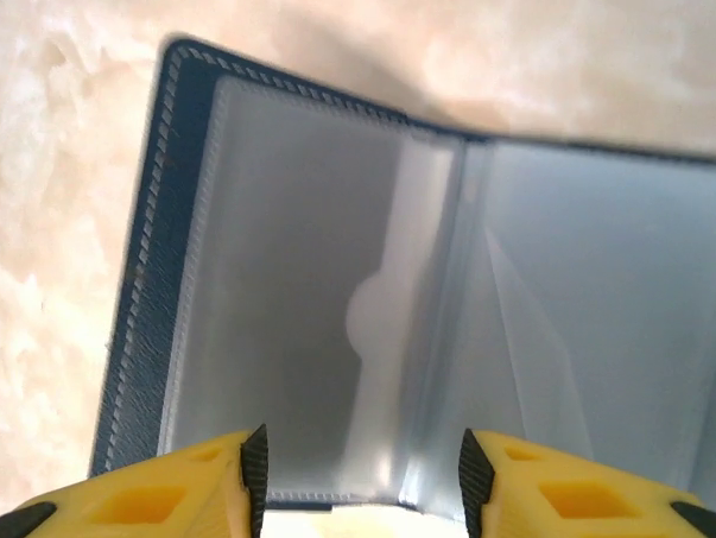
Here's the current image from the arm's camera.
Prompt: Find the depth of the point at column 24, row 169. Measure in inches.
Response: 7 inches

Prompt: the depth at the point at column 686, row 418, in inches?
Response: 4 inches

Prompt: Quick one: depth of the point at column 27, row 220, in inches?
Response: 7 inches

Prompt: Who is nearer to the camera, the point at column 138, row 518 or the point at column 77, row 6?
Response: the point at column 138, row 518

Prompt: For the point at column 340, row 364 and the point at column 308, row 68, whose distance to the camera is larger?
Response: the point at column 308, row 68

